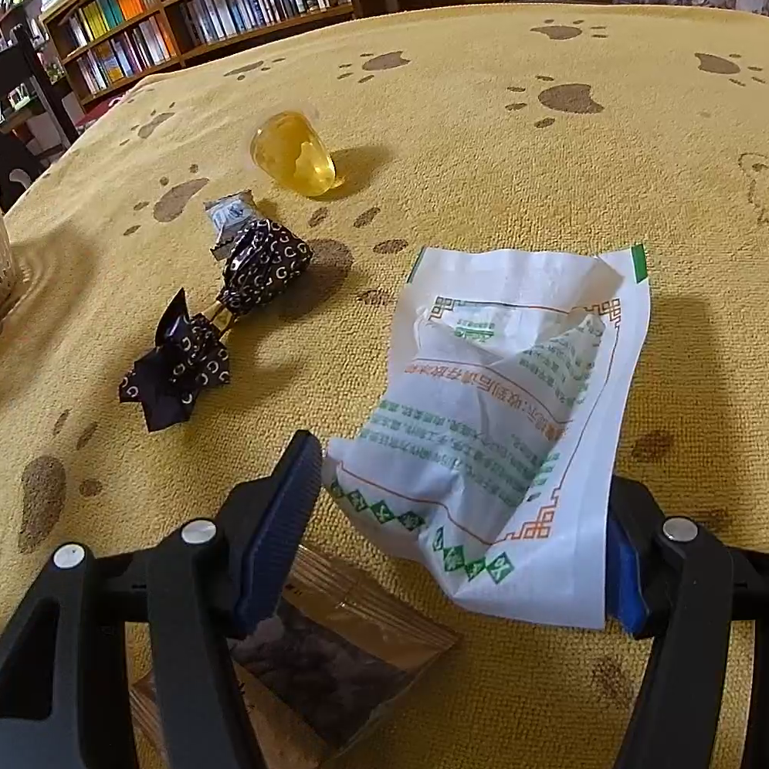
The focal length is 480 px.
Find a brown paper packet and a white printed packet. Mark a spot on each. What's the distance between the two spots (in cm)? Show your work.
Brown paper packet: pixel (337, 654), depth ≈ 8.9 cm
White printed packet: pixel (479, 469), depth ≈ 9.4 cm
Offset across the image ≈ 5.8 cm
Depth offset = 9.4 - 8.9 = 0.5 cm
Distance = √(offset across the image² + depth offset²) = √(5.8² + 0.5²) = 5.8 cm
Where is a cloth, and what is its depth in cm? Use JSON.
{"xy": [466, 141], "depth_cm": 23.7}
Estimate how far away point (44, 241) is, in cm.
27.1
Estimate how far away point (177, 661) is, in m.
0.044
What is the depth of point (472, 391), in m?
0.102
